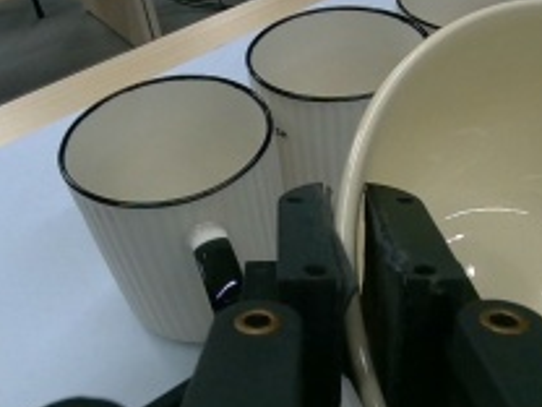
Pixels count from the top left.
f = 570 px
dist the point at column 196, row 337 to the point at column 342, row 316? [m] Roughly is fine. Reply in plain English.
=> About 0.20 meters, straight-line.
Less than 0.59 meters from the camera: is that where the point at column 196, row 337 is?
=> Yes.
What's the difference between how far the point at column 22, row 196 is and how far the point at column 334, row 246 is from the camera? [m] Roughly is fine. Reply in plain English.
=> Depth difference is 0.29 meters.
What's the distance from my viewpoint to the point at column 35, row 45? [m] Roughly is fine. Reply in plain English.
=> Roughly 2.04 meters.
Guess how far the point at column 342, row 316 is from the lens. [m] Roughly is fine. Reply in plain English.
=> Around 0.08 meters.
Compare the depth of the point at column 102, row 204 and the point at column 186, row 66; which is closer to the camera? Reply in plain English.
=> The point at column 102, row 204 is closer to the camera.
